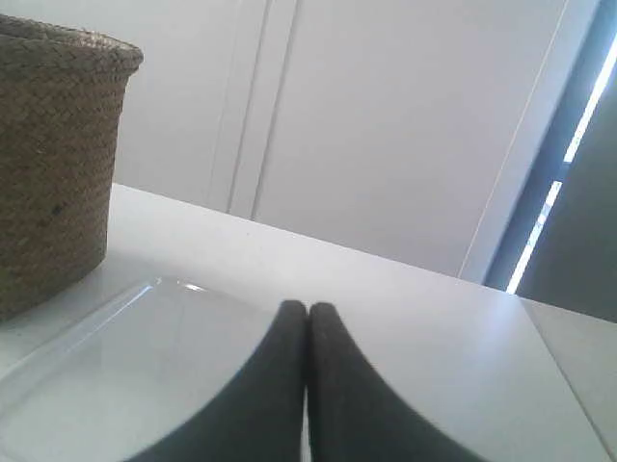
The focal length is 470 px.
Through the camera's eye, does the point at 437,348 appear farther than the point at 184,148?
No

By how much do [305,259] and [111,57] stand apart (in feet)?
1.228

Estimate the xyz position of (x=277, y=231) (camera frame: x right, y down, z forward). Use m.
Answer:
(-0.048, 0.034, 0.757)

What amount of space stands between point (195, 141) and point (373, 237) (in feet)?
1.314

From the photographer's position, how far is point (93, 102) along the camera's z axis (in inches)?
16.12

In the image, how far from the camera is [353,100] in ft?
2.819

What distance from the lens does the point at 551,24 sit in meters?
0.767

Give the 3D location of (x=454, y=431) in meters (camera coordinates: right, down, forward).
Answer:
(0.126, 0.190, 0.411)

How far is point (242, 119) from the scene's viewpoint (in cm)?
91.2

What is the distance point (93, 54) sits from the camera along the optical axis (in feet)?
1.265

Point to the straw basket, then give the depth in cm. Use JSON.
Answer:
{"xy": [53, 163], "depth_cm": 39.5}

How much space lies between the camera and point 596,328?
65.8 centimetres

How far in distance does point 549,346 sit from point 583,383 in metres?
0.067

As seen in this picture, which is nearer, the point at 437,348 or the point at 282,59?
the point at 437,348

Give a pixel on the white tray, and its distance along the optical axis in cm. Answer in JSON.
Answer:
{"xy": [106, 367], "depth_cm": 40.2}

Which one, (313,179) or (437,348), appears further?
(313,179)

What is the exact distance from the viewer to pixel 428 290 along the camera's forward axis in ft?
2.176

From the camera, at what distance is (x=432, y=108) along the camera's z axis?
32.97 inches

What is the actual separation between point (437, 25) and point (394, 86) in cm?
11.7
